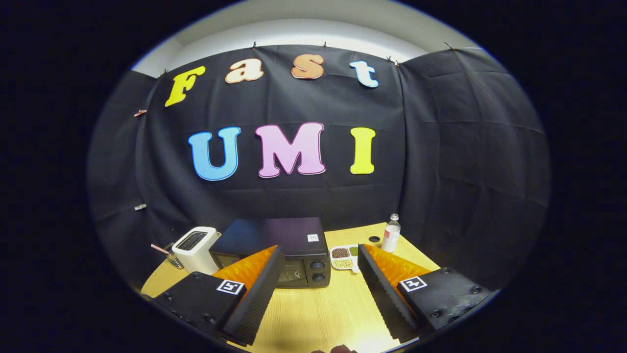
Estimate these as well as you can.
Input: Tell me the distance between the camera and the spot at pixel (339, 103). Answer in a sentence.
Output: The spot at pixel (339, 103) sits about 84.6 cm away.
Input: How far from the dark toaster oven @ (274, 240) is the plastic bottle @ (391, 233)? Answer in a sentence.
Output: They're about 41.6 cm apart.
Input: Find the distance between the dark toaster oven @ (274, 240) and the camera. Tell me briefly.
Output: Looks like 40.3 cm.
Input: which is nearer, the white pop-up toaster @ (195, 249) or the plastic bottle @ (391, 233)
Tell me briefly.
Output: the white pop-up toaster
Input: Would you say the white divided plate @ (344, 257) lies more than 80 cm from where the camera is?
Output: No
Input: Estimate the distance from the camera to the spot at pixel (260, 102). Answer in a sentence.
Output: The spot at pixel (260, 102) sits about 74.1 cm away.
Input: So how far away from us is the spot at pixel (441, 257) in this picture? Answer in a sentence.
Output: The camera is 71.3 cm from the spot at pixel (441, 257).
